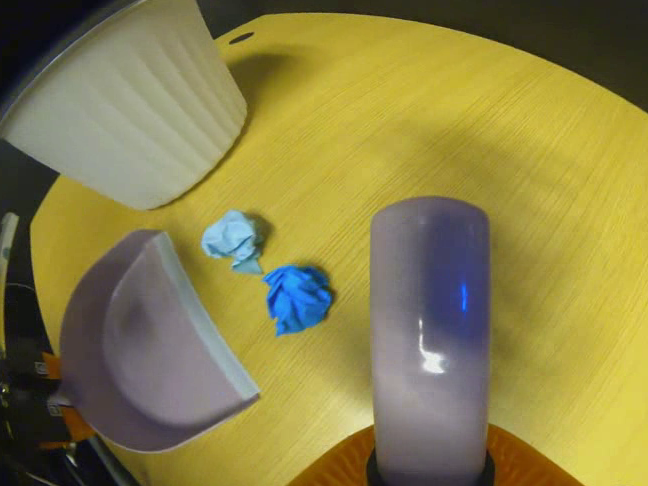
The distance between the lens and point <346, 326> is 0.200 metres.
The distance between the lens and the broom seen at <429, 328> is 0.081 metres.
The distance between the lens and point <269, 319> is 0.220 metres.
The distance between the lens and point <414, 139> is 0.248 metres.
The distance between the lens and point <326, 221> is 0.237 metres.
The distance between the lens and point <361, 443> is 0.099 metres.
